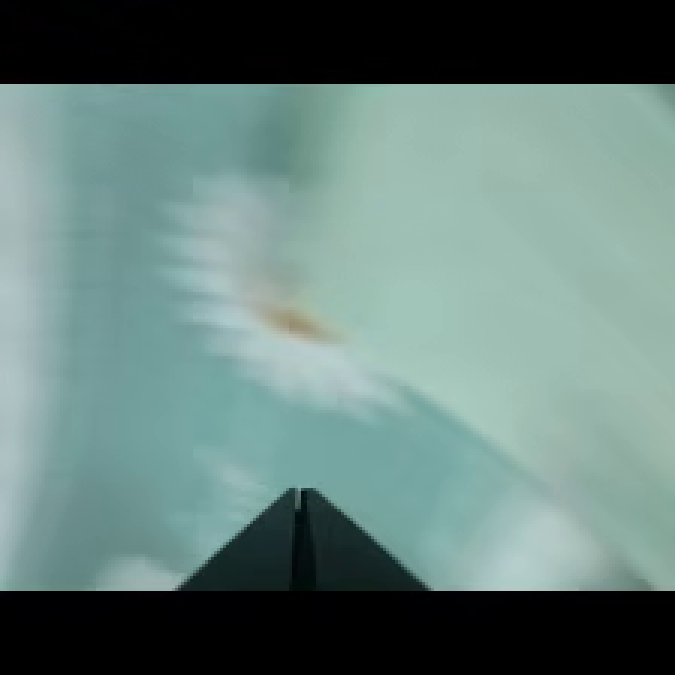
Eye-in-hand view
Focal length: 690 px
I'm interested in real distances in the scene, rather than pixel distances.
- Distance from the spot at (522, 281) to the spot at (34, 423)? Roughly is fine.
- around 376 millimeters
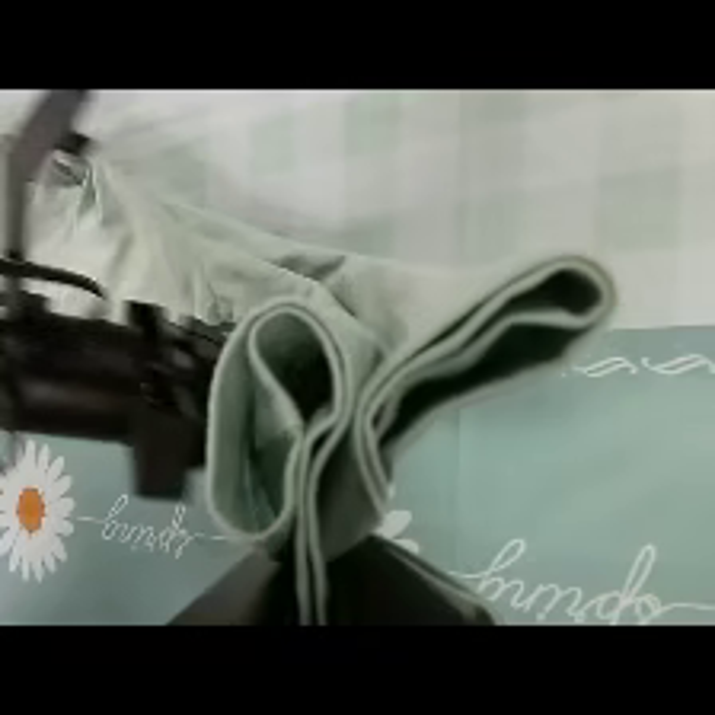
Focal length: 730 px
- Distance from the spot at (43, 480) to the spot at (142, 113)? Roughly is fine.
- around 316 millimeters
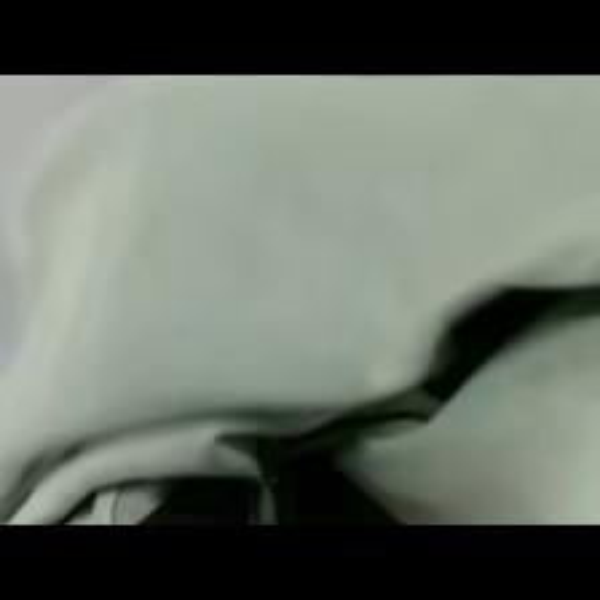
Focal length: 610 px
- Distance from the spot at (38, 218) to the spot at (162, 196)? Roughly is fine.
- around 51 millimeters
